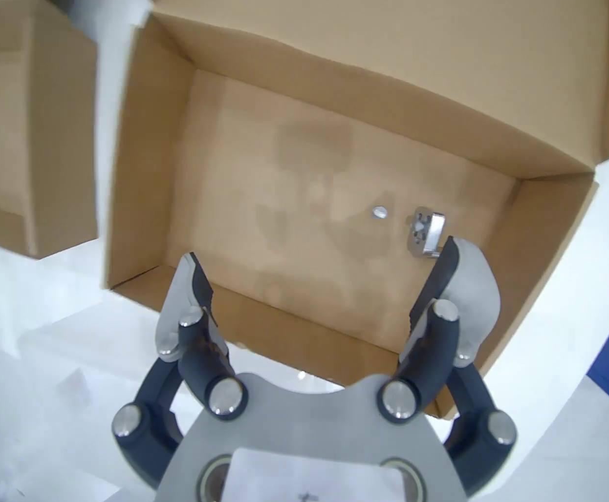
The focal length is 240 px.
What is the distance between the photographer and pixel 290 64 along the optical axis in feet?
0.485

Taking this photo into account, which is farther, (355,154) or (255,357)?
(255,357)

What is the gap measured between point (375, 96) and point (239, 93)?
12.2cm

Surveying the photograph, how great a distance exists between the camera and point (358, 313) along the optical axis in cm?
24.4

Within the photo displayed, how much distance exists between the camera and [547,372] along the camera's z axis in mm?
238

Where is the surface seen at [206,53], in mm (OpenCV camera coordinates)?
(-74, -151, 166)

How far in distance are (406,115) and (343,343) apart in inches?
8.26

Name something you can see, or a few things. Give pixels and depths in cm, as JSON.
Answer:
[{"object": "metal bracket", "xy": [426, 231], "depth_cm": 19.2}, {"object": "small disc", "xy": [379, 212], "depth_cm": 20.9}]

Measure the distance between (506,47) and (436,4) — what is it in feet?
0.166

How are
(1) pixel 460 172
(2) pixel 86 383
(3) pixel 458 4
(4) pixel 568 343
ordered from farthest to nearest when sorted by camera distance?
(2) pixel 86 383 → (4) pixel 568 343 → (1) pixel 460 172 → (3) pixel 458 4

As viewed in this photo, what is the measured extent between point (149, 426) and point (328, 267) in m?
0.185

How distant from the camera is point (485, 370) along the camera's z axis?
178 millimetres

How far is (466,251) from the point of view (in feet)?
0.292

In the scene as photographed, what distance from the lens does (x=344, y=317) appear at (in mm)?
247

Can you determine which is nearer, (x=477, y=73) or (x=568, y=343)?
(x=477, y=73)

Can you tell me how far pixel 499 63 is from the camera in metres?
0.124

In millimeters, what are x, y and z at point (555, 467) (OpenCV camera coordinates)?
(375, 329, 303)

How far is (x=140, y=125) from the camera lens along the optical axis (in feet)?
0.548
